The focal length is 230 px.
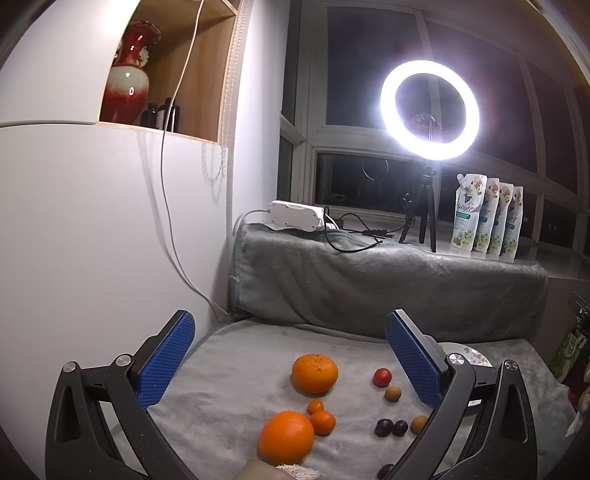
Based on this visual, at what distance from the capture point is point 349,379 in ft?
1.11

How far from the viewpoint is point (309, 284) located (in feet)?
1.52

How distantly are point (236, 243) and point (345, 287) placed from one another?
0.814 feet

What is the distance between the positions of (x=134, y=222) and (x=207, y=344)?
278 millimetres

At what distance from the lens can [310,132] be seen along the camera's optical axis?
42.98 inches

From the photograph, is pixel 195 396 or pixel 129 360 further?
pixel 195 396

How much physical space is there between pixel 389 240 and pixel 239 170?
0.42 metres

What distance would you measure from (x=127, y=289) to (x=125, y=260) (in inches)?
1.56

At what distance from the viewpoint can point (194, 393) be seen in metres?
0.28

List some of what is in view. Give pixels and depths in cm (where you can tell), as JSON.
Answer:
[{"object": "red cherry tomato", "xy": [382, 377], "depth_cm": 31.3}, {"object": "white power strip", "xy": [297, 216], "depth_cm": 48.5}, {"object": "grey blanket", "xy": [236, 373], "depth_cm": 33.9}, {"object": "white cabinet", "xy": [92, 229]}, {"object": "mandarin", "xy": [314, 373], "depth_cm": 30.1}, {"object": "brown longan", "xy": [392, 393], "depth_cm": 27.8}]

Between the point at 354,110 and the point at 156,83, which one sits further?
the point at 354,110

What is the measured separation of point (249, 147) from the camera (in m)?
0.53

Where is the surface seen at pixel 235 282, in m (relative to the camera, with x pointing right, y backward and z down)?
(-0.114, -0.457, 0.077)

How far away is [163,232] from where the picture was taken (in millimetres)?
311

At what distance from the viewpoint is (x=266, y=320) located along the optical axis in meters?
0.50

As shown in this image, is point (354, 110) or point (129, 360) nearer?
point (129, 360)

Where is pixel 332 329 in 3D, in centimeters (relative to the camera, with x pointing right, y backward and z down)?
(9.4, -47.9, 18.8)

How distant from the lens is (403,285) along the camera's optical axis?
0.40 metres
